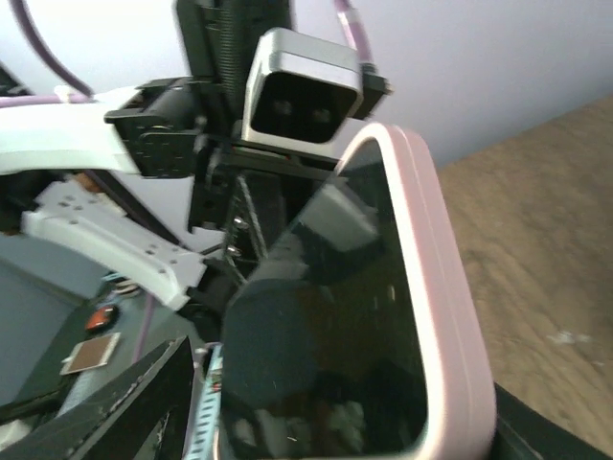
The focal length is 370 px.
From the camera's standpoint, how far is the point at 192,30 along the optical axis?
0.751 ft

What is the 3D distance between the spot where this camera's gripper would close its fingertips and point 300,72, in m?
0.106

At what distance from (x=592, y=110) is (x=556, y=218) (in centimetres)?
21.6

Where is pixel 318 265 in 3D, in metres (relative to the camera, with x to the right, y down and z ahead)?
(0.004, 0.010, 0.101)

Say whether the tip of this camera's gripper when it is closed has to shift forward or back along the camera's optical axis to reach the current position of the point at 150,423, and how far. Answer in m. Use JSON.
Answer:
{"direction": "back", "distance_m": 0.022}

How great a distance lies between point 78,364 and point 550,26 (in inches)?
41.67

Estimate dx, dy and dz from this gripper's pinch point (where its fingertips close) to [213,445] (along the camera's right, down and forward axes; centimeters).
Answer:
(-11.7, 23.8, 37.3)

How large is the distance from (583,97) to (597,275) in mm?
390

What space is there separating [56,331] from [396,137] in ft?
12.526

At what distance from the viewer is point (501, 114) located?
0.631 meters

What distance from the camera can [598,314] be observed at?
1.126 feet

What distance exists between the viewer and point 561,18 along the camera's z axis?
1.767 ft

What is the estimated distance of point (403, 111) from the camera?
0.638 m

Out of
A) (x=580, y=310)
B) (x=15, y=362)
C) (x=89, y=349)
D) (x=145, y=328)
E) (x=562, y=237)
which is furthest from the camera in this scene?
(x=15, y=362)

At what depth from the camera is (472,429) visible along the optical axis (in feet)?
0.176

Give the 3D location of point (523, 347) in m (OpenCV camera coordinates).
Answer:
(0.212, 0.114, 0.358)

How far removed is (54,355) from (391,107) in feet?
10.686

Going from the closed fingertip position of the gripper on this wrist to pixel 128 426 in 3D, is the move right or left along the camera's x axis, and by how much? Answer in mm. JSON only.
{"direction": "left", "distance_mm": 32}

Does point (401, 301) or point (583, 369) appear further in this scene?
point (583, 369)

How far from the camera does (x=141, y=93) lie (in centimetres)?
29.3

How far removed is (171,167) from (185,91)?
57 millimetres

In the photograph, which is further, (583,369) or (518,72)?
(518,72)

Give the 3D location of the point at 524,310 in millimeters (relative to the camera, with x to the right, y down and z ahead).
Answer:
(227, 83, 383)

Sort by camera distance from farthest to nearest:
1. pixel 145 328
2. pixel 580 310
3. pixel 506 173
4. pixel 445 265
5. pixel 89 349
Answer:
pixel 89 349 > pixel 145 328 > pixel 506 173 > pixel 580 310 > pixel 445 265

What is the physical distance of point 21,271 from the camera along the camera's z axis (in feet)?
9.932

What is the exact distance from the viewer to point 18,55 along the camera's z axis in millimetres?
609

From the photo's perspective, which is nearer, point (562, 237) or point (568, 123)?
point (562, 237)
